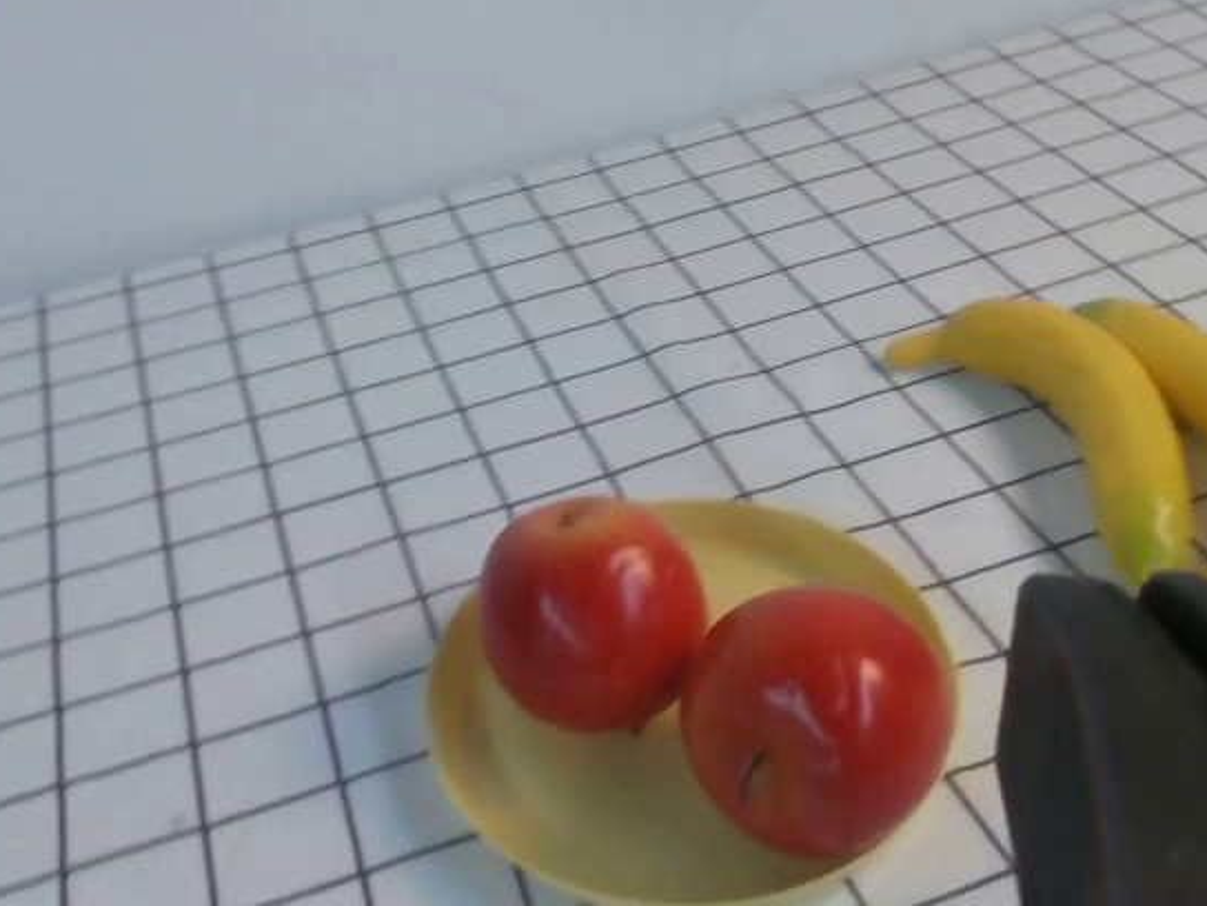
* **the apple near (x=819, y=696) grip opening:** 3 inches
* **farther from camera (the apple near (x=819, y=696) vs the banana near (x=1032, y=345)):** The banana
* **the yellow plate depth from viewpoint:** 17 inches
